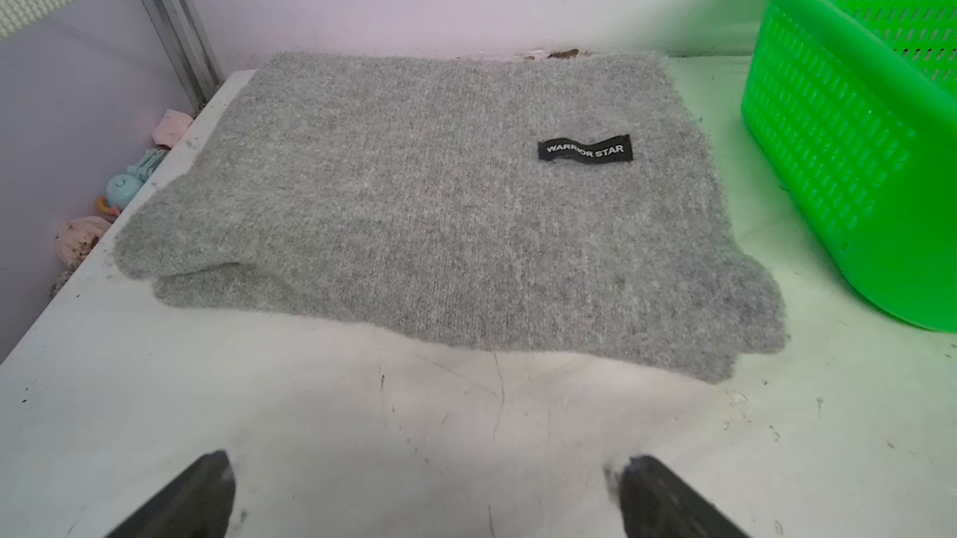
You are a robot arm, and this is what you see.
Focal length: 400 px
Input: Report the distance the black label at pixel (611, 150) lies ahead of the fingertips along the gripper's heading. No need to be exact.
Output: 0.15 m.
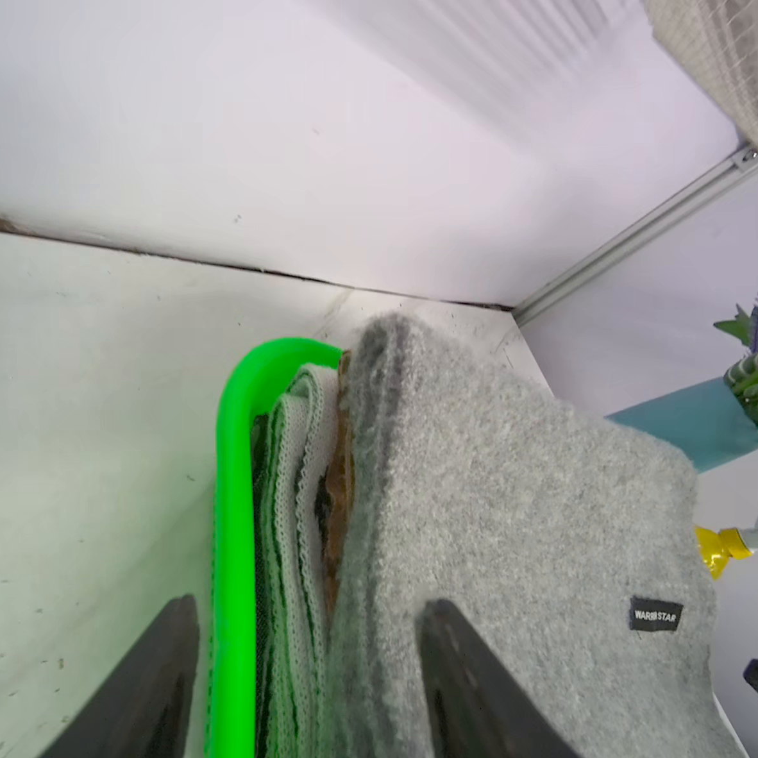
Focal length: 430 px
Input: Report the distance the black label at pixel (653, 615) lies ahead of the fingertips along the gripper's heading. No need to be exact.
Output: 0.12 m.
